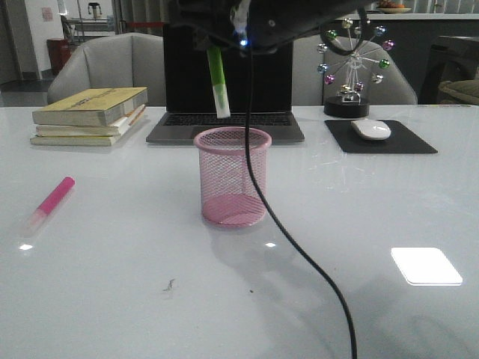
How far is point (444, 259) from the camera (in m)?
0.378
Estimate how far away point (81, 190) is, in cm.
53.5
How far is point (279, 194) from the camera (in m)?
0.520
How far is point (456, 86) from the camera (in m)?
1.635
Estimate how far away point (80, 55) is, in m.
1.195
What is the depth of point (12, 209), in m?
0.482
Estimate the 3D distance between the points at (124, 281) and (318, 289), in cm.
18.4
